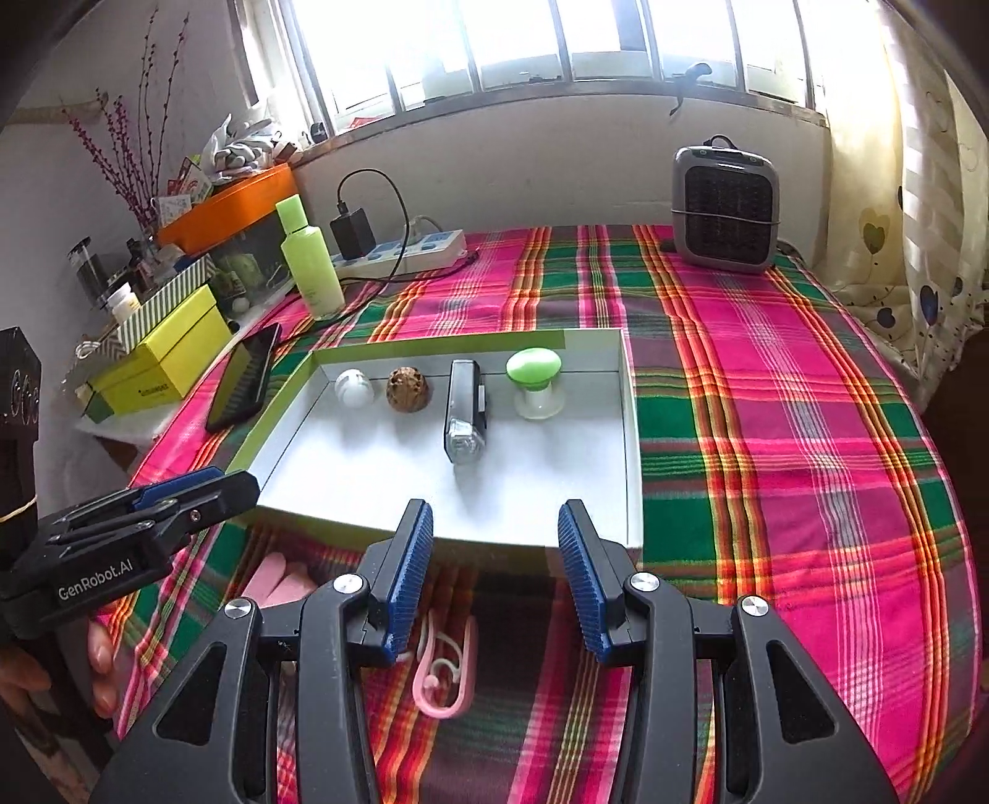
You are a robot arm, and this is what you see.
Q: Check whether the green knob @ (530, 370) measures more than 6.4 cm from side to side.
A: No.
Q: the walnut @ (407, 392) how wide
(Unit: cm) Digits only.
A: 3.0
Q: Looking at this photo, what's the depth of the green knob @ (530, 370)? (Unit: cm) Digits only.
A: 21.9
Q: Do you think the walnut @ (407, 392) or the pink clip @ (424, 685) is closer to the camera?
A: pink clip
